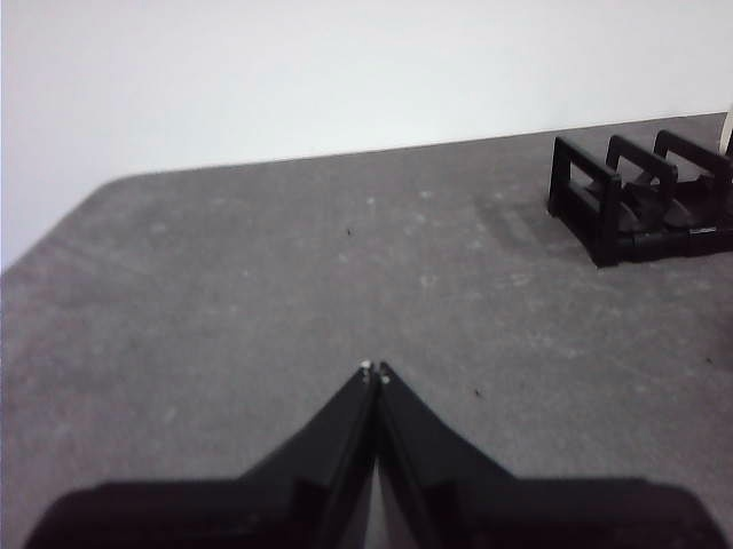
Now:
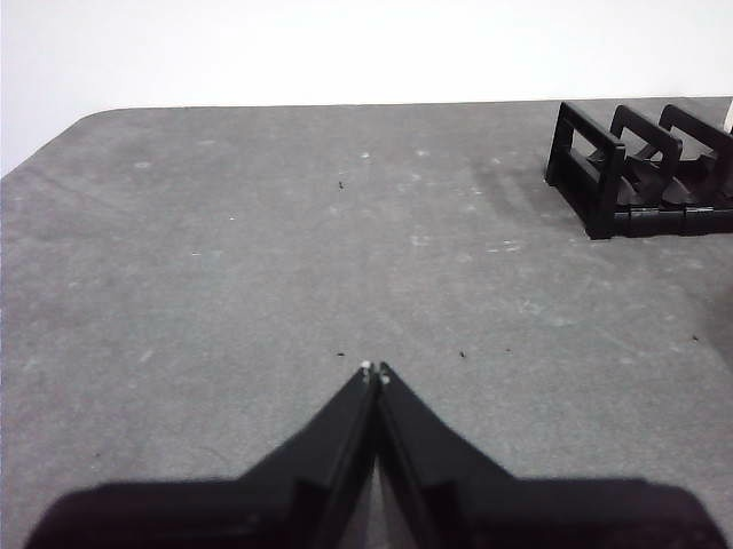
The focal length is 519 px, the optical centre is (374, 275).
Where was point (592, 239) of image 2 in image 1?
[599, 267]
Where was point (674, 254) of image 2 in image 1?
[681, 276]
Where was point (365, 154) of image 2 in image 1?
[371, 200]
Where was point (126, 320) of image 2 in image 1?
[149, 382]
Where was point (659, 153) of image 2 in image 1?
[656, 179]
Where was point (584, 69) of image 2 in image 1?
[578, 100]
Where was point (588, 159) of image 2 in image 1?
[587, 189]
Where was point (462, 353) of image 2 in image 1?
[477, 392]
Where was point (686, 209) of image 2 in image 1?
[689, 231]
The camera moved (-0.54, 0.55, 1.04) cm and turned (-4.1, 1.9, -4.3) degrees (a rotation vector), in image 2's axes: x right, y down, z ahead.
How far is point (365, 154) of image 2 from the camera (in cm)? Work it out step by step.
In image 1: (371, 200)
Lens distortion: small
Without the rotation = (371, 200) rotated by (4.1, -1.9, 4.3) degrees = (361, 161)
Shift in y = 161 - 154 = 7 px, too small to triangulate
Depth by eye ≈ 58.5 cm
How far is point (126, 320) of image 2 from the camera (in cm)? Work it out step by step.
In image 1: (149, 382)
Lens distortion: small
Without the rotation = (149, 382) rotated by (4.1, -1.9, 4.3) degrees = (125, 327)
Shift in y = 327 - 320 = 7 px, too small to triangulate
Depth by eye ≈ 33.9 cm
